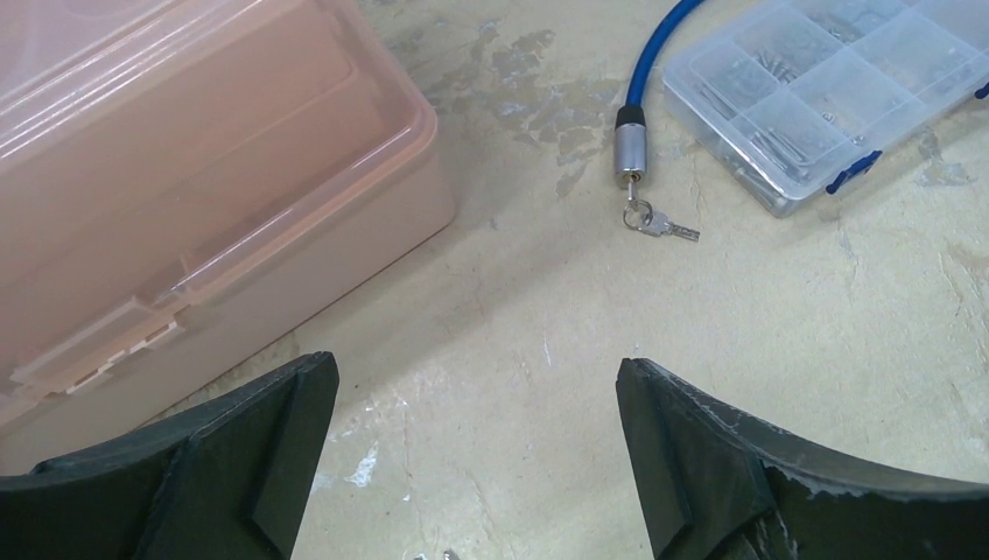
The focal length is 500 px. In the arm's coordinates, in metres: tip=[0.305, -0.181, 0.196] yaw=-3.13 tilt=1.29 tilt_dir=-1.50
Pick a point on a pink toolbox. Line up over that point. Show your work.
Pink toolbox: pixel (176, 175)
Spot straight below the gripper: (549, 446)
Offset right in the image ≈ -0.144 m
Offset up in the image ≈ 0.099 m
Image right, in the arm's axes = (cos(yaw), sin(yaw)) = (cos(-3.13), sin(-3.13)) = (-1.000, -0.012)
Image up, in the arm's axes = (-sin(yaw), cos(yaw)) = (0.012, -1.000)
Move = offset right · image right + offset up · image up = -0.144 · (-1.000, -0.012) + 0.099 · (0.012, -1.000) = (0.145, -0.097) m
Goal = tip + move = (0.305, -0.181) + (0.145, -0.097) = (0.450, -0.278) m
Length of the move = √(0.145² + (-0.097)²) = 0.174 m
Lined up already (within 0.02 m)? 0.174 ≥ 0.02, so no
